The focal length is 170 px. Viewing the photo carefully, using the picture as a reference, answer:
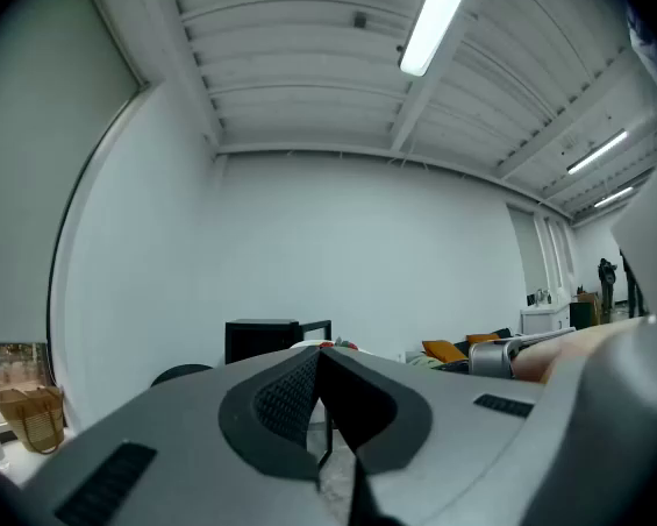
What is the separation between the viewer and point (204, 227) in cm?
139.1

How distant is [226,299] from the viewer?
132.0 centimetres

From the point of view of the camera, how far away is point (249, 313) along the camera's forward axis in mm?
1328

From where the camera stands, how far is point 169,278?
100.3cm

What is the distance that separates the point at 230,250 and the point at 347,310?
113.5 cm

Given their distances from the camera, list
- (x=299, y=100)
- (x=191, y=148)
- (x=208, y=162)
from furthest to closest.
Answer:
(x=208, y=162) > (x=299, y=100) > (x=191, y=148)

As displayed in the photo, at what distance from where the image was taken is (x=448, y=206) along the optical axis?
1854 millimetres

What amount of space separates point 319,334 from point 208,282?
3.445ft

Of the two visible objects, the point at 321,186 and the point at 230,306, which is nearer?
the point at 230,306

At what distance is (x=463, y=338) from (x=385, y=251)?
4.178 ft

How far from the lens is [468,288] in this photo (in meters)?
1.675

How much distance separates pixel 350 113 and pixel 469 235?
6.249 feet

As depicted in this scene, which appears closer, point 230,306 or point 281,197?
point 230,306

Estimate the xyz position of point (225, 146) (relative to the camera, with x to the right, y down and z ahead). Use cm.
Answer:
(-106.2, -122.5, 144.5)

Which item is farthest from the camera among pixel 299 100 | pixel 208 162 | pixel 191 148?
pixel 208 162

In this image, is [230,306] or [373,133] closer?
[230,306]

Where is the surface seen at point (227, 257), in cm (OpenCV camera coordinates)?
(-88.1, -4.5, 139.0)

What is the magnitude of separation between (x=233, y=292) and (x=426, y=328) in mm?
1776

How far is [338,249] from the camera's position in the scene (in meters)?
1.549

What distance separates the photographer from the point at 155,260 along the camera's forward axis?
0.862 meters

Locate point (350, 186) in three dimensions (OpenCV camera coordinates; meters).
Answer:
(0.232, -0.781, 1.710)

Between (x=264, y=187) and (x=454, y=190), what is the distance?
2300 millimetres

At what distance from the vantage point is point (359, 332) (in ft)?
4.673
